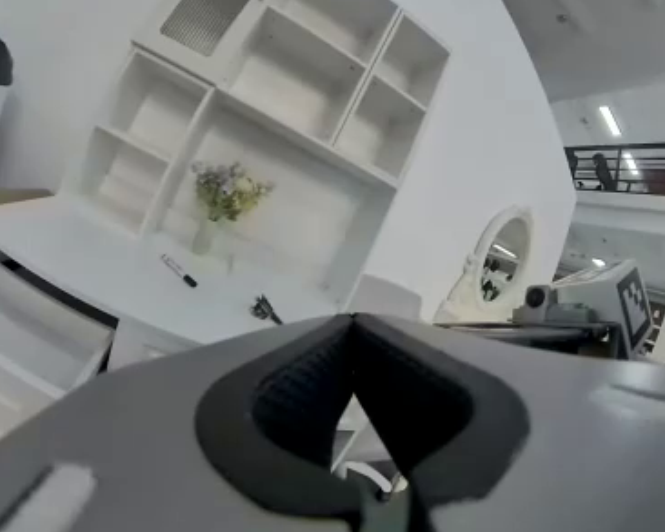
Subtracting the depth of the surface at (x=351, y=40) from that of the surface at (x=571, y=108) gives 3.01 meters.
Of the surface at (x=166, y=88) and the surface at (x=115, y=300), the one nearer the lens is the surface at (x=115, y=300).
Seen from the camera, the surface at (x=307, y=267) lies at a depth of 1.18 meters.
